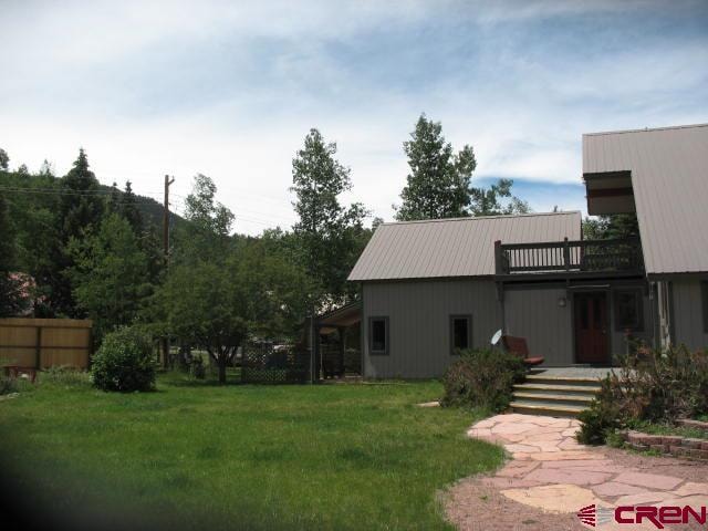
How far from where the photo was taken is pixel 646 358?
30.6 ft

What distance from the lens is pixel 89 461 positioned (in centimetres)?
738

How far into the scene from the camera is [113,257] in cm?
2967

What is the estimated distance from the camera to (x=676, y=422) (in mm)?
8250

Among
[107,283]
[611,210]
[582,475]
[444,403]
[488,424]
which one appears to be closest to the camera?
[582,475]

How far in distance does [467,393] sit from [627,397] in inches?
161

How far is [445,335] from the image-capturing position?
2255 cm

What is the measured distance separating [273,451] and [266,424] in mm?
2675

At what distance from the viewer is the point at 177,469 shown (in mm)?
7129

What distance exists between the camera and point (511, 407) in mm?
11898

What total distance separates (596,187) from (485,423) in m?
11.1

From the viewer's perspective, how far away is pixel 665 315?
604 inches

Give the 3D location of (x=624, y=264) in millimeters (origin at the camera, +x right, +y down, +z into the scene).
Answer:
(7925, -16, 19875)

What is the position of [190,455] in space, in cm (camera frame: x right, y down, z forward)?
(-192, 224, 799)

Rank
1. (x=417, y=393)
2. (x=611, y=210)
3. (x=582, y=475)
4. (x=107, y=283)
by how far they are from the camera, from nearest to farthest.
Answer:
(x=582, y=475), (x=417, y=393), (x=611, y=210), (x=107, y=283)

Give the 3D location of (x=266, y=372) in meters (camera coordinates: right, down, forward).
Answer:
(-2.91, 3.54, 22.47)

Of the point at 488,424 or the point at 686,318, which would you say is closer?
the point at 488,424

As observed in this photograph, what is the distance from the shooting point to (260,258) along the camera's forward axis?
77.3 feet

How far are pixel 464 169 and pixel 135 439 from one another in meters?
33.0

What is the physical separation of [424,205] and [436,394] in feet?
78.6

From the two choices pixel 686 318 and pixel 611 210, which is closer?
pixel 686 318

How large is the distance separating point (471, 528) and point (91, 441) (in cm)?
569
